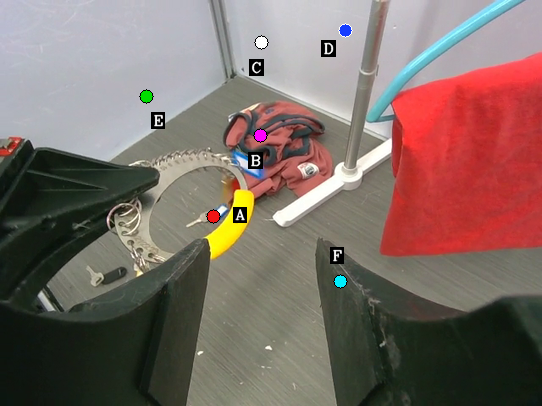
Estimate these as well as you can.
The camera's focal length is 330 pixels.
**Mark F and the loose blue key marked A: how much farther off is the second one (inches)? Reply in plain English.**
From the camera, the loose blue key marked A is more distant than mark F by 22.3 inches.

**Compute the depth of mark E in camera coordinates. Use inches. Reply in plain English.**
The camera depth at mark E is 33.7 inches.

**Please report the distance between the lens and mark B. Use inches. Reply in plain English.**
Mark B is at a depth of 27.7 inches.

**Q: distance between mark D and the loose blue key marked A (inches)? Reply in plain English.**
The loose blue key marked A lies at a distance from mark D of about 18.3 inches.

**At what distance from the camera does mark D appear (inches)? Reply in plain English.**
In camera coordinates, mark D has a depth of 26.7 inches.

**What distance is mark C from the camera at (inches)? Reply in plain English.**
The z-distance from the camera to mark C is 34.0 inches.

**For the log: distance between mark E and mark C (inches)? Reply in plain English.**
The distance from mark E to mark C is 13.0 inches.

